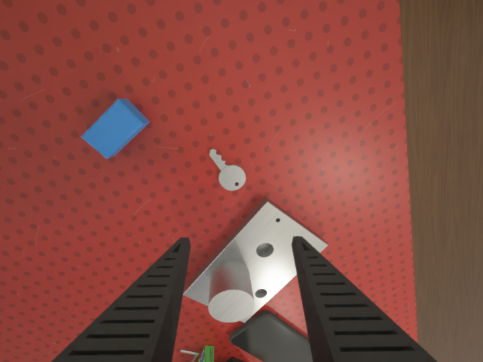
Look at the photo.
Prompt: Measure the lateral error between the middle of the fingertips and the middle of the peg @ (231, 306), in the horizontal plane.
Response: About 0.10 meters

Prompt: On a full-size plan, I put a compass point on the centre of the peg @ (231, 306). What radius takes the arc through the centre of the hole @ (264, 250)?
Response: About 0.05 meters

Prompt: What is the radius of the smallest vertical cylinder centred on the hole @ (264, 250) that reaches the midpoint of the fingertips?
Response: About 0.07 meters

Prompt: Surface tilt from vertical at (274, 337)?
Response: About 90°

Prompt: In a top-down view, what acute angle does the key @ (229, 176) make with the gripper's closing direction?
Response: About 38°

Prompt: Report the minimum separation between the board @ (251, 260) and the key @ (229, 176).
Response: About 0.03 meters

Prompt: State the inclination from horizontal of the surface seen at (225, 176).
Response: About 0°

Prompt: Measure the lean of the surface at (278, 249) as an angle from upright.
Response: About 90°

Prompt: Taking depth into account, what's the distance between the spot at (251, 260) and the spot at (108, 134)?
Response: About 0.17 meters

